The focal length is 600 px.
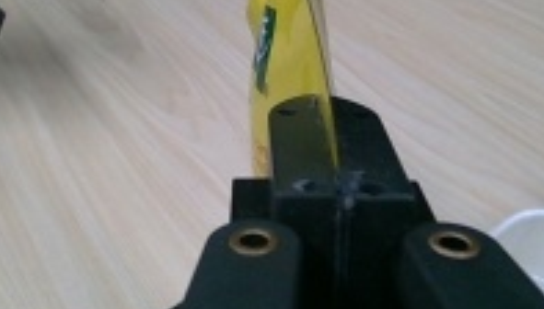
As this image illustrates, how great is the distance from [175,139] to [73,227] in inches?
3.73

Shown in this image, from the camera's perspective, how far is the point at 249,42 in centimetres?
50.6

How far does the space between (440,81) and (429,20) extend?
7.6 centimetres

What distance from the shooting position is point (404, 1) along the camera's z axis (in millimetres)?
521

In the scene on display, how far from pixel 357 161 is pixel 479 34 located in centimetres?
43.2

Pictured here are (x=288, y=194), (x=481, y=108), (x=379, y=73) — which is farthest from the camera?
(x=379, y=73)

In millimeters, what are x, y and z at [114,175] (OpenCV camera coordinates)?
(-111, 14, 425)

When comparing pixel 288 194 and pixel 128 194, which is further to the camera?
pixel 128 194

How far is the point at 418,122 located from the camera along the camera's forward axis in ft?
1.397

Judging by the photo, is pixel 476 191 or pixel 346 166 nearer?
pixel 346 166

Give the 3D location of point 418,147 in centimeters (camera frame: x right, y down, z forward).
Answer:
(9.9, -0.5, 41.1)

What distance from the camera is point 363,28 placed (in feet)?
1.648

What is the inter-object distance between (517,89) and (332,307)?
0.399m

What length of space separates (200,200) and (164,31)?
7.78 inches

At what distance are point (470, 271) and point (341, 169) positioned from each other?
0.025 meters

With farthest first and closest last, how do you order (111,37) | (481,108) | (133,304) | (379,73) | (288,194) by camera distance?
1. (111,37)
2. (379,73)
3. (481,108)
4. (133,304)
5. (288,194)

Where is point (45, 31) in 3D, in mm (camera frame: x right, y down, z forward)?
(-215, -117, 556)

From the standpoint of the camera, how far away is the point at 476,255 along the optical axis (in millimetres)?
70

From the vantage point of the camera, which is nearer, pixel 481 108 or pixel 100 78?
pixel 481 108

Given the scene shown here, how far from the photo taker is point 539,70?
0.447 meters

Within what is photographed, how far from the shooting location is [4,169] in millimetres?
441

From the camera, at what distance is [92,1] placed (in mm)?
581

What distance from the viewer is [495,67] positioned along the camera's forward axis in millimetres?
453
